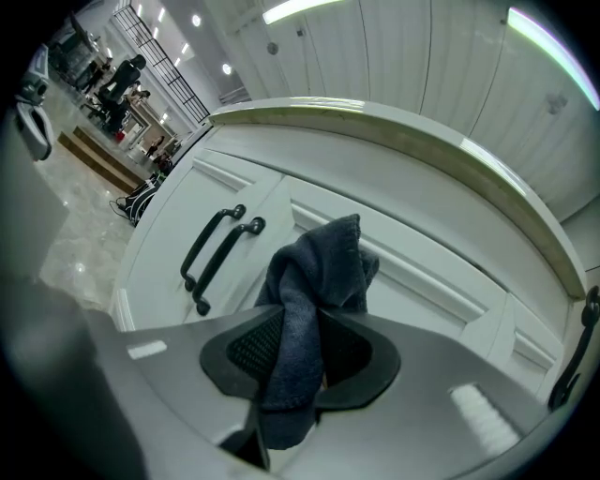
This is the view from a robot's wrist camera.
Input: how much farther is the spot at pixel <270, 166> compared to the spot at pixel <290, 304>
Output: It's 71 mm deeper.
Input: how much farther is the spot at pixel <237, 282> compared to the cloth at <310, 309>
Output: It's 28 mm deeper.
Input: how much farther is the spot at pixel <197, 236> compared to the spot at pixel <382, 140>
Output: It's 25 mm deeper.
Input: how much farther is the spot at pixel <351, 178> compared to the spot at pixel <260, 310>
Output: It's 46 mm deeper.
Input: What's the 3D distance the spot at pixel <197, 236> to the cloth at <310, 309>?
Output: Roughly 170 mm.
